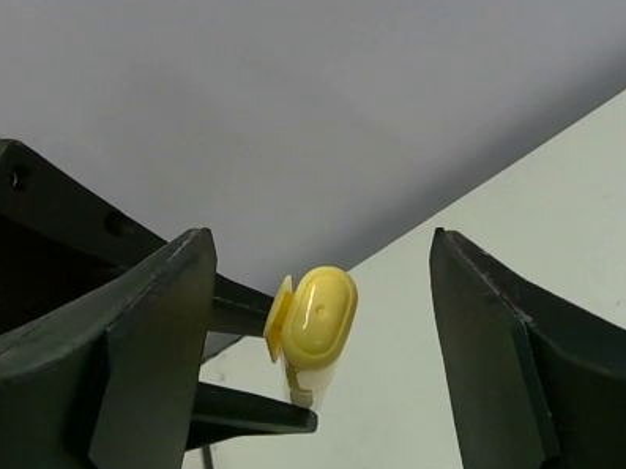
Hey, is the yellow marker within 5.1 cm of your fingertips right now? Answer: Yes
